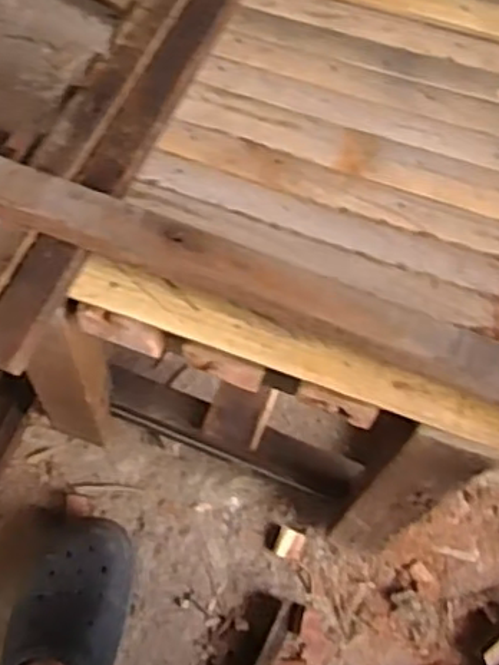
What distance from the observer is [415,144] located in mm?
591

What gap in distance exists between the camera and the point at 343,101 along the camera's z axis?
611 mm

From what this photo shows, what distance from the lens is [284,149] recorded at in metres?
0.596

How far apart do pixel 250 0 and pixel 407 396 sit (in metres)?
0.353

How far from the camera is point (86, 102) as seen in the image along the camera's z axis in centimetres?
56.7

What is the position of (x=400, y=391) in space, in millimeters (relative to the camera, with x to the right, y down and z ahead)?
(98, 38, 521)

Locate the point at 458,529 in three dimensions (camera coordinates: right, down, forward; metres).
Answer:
(0.230, 0.218, 0.893)

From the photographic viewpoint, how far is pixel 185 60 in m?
0.606

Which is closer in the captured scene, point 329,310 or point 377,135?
point 329,310

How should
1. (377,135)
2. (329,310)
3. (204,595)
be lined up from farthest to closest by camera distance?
(204,595)
(377,135)
(329,310)

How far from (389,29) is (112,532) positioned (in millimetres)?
539

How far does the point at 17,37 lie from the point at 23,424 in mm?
590

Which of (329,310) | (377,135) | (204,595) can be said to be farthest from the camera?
(204,595)

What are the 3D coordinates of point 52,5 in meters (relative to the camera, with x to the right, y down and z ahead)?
(-0.289, -0.479, 1.165)

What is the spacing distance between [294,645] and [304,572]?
0.076 meters

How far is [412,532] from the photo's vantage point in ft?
2.865

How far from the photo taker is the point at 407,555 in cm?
88.5

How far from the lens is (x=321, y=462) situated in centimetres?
79.6

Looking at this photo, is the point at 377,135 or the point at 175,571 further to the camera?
the point at 175,571

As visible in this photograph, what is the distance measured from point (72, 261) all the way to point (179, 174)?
0.112 meters

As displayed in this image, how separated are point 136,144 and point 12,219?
0.109m

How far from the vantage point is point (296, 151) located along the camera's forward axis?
59.6cm

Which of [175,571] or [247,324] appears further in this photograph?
[175,571]
